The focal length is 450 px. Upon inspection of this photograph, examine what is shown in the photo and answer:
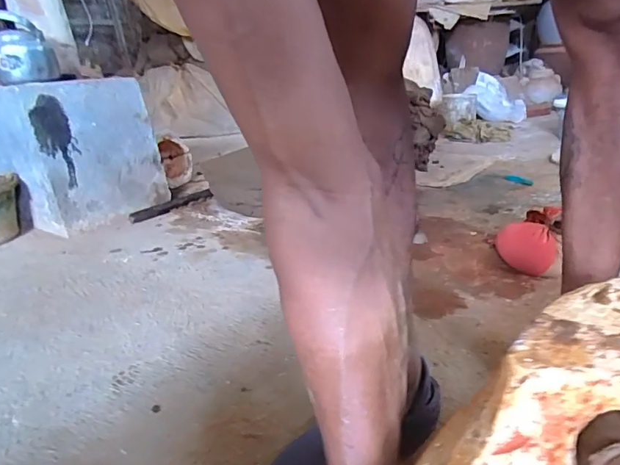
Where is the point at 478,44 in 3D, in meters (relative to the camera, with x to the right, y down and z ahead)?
(0.961, -1.061, 2.551)

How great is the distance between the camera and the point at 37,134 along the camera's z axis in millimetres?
1250

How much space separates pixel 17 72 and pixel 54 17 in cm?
21.9

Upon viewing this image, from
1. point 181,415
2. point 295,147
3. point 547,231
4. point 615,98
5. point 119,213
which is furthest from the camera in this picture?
point 119,213

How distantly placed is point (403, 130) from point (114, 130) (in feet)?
3.887

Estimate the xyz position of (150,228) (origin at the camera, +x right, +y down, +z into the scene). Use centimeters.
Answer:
(-45.9, -1.0, 137.4)

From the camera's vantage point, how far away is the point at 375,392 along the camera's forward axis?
0.284m

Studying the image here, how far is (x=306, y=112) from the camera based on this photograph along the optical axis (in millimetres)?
246

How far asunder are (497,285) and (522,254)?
0.255 feet

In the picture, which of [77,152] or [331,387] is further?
[77,152]

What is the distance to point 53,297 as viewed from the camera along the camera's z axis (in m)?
0.984

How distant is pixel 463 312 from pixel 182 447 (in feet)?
1.587

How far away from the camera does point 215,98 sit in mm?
2633

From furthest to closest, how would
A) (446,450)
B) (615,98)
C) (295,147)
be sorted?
(615,98) > (295,147) > (446,450)

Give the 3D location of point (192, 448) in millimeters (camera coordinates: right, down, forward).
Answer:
(-142, 266, 556)

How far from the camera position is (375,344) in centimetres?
28.7

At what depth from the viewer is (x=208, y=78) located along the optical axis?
103.80 inches

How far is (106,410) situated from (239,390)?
182 millimetres

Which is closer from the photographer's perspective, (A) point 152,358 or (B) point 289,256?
(B) point 289,256

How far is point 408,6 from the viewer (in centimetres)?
37.7

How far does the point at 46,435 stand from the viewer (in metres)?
0.618

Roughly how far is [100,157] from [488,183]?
1.189 m

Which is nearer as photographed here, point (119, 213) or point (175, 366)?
point (175, 366)
